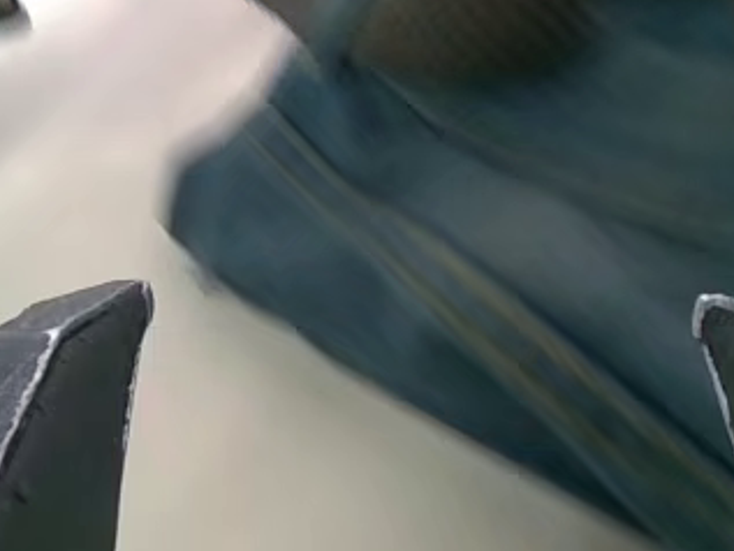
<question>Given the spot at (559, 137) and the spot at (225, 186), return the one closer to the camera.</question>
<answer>the spot at (559, 137)</answer>
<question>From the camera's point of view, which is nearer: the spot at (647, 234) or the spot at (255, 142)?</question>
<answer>the spot at (647, 234)</answer>
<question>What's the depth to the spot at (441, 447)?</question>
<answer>18.3 centimetres</answer>
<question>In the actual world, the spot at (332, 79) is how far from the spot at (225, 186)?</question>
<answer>4.0 centimetres</answer>
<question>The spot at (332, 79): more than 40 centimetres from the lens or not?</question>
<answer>no</answer>
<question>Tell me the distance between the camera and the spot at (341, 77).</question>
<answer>23.0 centimetres</answer>
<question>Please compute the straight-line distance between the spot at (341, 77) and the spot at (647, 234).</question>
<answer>9.3 centimetres</answer>
